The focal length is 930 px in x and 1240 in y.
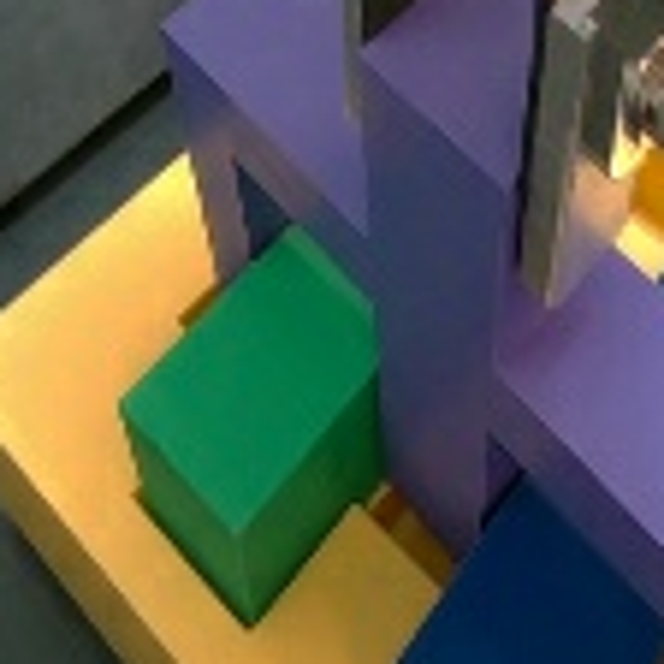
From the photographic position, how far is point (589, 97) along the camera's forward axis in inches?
4.37

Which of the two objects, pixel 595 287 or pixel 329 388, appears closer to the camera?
pixel 595 287

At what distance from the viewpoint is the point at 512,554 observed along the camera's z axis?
0.565ft

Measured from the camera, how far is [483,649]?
165 mm

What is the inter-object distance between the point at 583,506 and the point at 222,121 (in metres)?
0.097

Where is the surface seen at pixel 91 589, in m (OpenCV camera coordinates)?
(-0.059, 0.048, 0.235)

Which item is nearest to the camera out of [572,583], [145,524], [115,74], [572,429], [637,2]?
[637,2]

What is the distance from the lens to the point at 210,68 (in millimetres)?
191

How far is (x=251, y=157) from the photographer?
0.194 m

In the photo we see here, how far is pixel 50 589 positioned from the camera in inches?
10.52

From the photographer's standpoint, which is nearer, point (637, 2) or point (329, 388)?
point (637, 2)

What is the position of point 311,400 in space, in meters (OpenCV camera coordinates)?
(-0.004, 0.011, 0.195)

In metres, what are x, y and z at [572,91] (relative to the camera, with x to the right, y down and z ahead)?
(0.029, -0.022, 0.109)

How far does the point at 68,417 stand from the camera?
23.2cm

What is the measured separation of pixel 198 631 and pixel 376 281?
7.2 centimetres

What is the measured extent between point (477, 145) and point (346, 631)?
0.323ft

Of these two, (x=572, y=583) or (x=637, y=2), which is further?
(x=572, y=583)

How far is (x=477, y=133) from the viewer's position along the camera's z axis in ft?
0.429

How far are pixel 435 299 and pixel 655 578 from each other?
49 millimetres

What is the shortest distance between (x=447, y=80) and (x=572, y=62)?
1.21 inches

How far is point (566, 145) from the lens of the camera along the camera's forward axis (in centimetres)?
11.4

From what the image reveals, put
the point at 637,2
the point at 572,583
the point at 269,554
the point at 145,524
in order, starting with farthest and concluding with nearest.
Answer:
the point at 145,524, the point at 269,554, the point at 572,583, the point at 637,2

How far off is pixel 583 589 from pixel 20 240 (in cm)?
23.8
